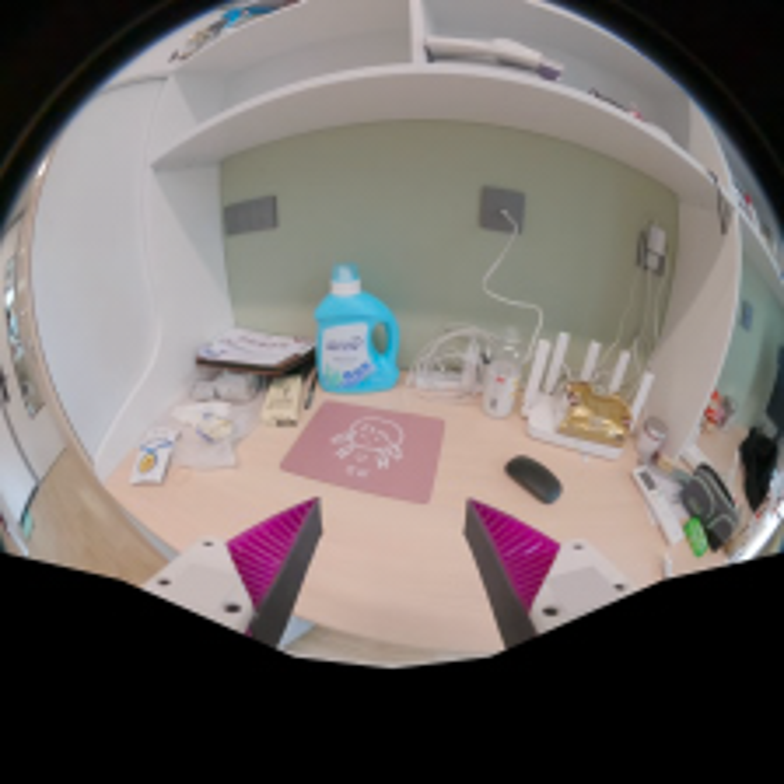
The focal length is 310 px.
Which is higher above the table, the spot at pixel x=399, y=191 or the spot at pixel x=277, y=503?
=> spot at pixel x=399, y=191
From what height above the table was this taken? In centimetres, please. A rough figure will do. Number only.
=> 39
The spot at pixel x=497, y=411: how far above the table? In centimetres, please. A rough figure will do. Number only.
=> 2
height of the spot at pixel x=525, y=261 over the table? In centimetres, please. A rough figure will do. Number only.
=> 30
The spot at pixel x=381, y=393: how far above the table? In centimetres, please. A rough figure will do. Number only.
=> 0
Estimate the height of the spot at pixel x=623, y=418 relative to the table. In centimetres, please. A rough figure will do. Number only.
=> 10
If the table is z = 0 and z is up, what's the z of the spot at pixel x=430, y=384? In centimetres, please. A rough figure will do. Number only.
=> 2
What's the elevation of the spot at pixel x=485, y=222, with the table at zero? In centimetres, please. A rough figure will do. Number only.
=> 38
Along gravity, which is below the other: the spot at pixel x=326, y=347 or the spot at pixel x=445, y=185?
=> spot at pixel x=326, y=347
